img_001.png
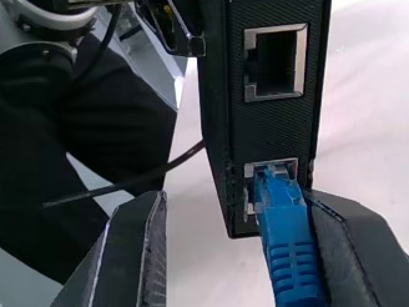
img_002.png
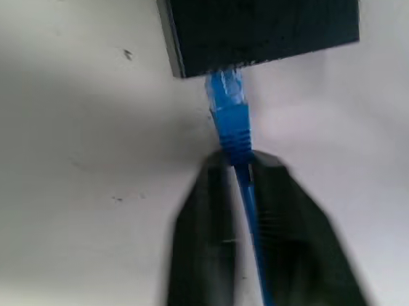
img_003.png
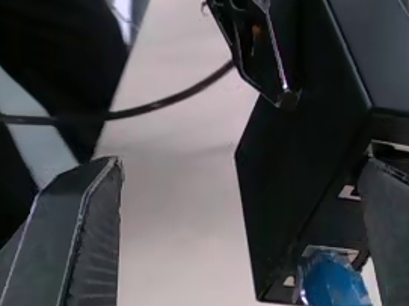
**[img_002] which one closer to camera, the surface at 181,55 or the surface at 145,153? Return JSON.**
{"result": "surface at 181,55"}

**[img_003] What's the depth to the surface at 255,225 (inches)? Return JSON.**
{"result_in": 6}

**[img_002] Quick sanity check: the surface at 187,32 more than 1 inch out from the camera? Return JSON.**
{"result": true}

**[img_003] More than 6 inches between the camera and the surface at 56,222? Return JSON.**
{"result": false}

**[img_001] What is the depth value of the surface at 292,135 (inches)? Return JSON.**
{"result_in": 4}

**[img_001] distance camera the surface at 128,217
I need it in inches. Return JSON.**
{"result_in": 3}

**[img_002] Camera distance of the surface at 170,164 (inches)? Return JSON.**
{"result_in": 4}

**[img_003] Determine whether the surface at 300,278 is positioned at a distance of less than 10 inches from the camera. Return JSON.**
{"result": true}

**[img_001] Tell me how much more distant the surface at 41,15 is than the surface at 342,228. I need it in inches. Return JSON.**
{"result_in": 8}

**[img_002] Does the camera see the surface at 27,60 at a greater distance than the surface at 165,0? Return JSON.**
{"result": true}

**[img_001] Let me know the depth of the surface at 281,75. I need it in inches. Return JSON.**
{"result_in": 4}

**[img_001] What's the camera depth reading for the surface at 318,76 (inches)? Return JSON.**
{"result_in": 4}

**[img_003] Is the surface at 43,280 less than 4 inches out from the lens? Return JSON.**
{"result": true}

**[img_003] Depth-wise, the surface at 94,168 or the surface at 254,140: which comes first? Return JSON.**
{"result": "surface at 94,168"}

